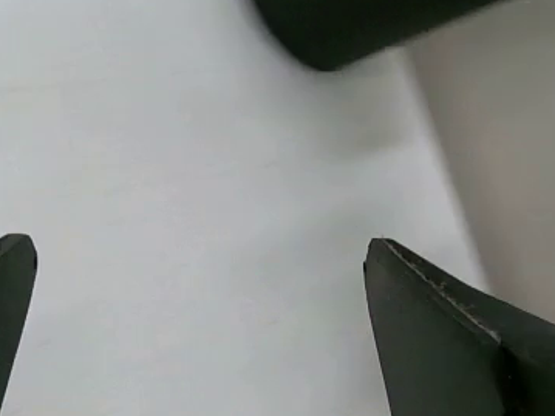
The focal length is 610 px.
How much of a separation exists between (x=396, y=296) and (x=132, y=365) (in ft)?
1.063

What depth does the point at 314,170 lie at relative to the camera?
1.901ft

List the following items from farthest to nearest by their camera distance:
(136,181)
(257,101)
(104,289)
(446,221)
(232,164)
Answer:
(446,221) → (257,101) → (232,164) → (136,181) → (104,289)

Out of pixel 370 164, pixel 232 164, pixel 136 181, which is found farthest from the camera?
pixel 370 164

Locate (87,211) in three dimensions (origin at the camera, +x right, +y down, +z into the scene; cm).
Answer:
(-13.2, 0.2, 41.2)

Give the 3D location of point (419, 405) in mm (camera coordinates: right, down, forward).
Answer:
(25, 36, 114)

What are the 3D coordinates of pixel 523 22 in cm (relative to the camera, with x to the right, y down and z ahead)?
(28.0, -21.3, 71.3)

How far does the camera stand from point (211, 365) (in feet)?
1.497

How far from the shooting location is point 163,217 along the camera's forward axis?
453mm

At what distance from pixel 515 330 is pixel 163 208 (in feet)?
1.256

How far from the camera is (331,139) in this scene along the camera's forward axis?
0.605 meters

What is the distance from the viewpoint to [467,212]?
748 mm

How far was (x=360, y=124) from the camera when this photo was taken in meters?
0.642

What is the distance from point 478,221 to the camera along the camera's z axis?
75.2 cm

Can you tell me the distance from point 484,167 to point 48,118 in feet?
1.796

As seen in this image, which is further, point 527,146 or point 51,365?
point 527,146

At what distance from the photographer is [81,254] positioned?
0.402 metres

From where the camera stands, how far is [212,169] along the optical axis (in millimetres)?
495

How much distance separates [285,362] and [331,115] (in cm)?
24.8

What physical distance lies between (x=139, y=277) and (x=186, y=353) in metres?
0.066

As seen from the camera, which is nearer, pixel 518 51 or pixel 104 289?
pixel 104 289

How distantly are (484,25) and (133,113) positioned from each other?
482mm

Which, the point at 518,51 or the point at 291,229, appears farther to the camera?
the point at 518,51
